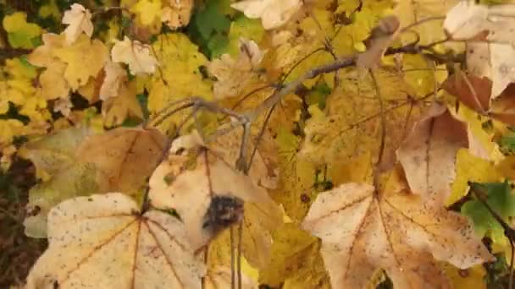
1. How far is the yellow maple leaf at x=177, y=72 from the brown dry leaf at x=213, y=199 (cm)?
It comes to 33.6 cm.
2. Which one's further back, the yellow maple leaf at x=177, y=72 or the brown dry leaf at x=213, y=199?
The more distant is the yellow maple leaf.
